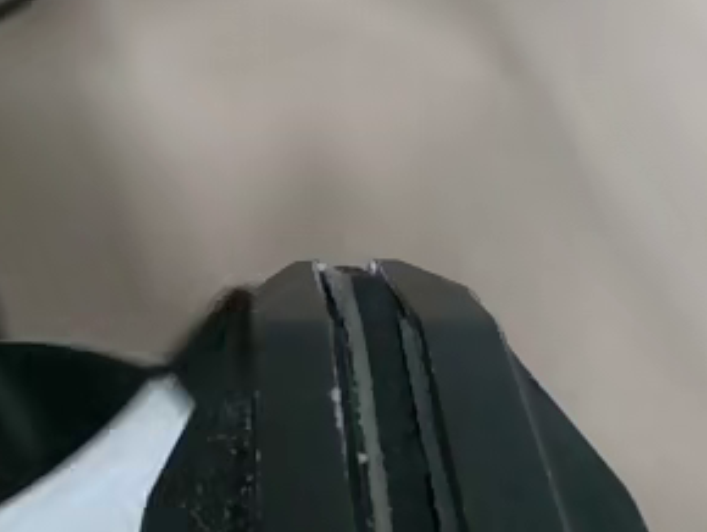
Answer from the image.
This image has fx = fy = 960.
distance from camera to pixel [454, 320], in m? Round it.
0.08

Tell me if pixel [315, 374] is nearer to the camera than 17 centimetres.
Yes

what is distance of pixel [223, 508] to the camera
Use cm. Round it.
6

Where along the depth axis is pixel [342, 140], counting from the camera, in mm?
226

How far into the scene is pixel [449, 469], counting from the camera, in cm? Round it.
6

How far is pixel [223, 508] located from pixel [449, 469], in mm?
15

